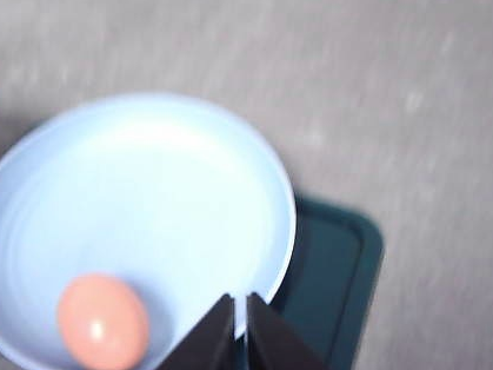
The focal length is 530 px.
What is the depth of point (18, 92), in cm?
44.3
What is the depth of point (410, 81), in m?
0.449
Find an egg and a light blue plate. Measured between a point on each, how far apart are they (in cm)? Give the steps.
Egg: pixel (101, 315), depth ≈ 26.9 cm
Light blue plate: pixel (159, 191), depth ≈ 36.4 cm
Gap in the image plane ≈ 6.2 cm
Depth gap = 36.4 - 26.9 = 9.5 cm
Distance = √(gap in the image plane² + depth gap²) = √(6.2² + 9.5²) = 11.3 cm
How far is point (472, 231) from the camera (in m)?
0.353
